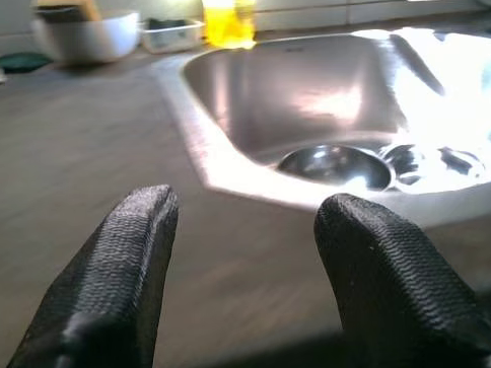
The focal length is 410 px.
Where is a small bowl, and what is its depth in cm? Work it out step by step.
Pixel: (345, 166)
Endpoints: (288, 155), (392, 176)
Apparent size = √((392 − 288)² + (176 − 155)²) = 106 px
Physical size ≈ 14.2 cm
Depth = focal length × physical size ÷ apparent size = 410 × 14.2 ÷ 106 = 54.9 cm
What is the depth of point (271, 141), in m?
0.66
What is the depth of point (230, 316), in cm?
14.6
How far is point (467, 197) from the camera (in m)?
0.20
